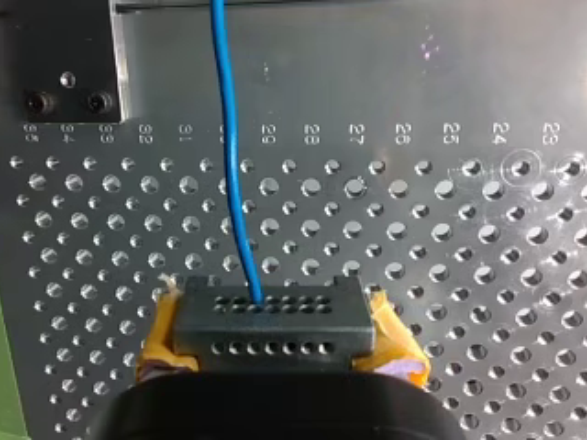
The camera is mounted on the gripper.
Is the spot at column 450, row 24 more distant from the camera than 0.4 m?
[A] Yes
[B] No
[B]
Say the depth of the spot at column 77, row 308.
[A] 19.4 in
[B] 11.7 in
[B]
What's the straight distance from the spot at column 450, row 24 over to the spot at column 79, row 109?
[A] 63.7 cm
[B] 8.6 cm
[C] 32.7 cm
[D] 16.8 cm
[D]
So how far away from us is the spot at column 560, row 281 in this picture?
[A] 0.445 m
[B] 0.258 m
[B]
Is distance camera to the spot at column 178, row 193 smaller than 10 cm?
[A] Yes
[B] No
[B]
